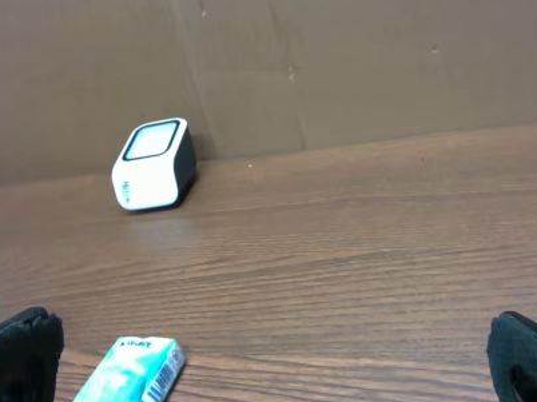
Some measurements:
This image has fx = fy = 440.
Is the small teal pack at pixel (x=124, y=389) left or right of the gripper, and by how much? Left by 0.108 m.
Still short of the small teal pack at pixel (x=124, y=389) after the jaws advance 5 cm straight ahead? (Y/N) Y.
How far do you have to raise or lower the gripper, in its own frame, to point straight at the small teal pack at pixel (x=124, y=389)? Down by 0.182 m.
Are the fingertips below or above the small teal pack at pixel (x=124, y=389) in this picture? Above.
